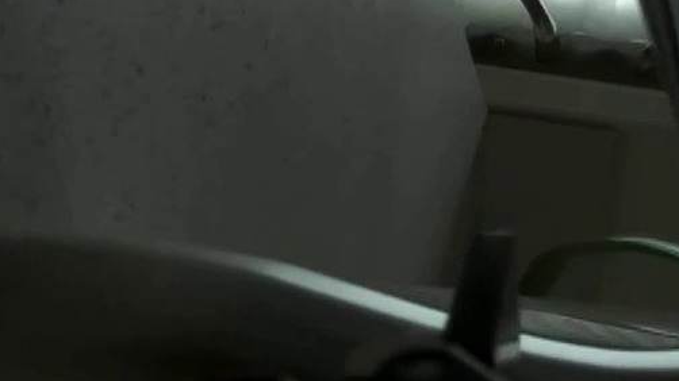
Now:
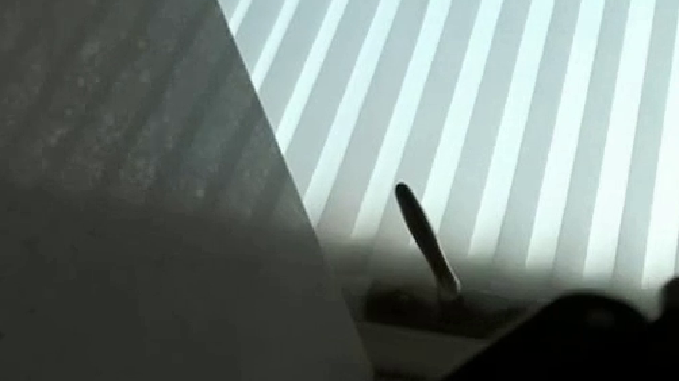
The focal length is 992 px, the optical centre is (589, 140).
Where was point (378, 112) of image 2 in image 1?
out of view
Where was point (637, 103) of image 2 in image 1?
out of view
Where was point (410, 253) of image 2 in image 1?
out of view
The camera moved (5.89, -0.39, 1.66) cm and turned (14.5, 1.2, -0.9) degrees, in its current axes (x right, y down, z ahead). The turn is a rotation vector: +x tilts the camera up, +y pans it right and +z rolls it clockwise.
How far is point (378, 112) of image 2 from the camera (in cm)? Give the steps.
Same point in image 1: out of view, so can't triangulate
Depth by eye ≈ 92.3 cm
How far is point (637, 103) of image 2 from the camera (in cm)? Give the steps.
Same point in image 1: out of view, so can't triangulate
Depth by eye ≈ 94.4 cm
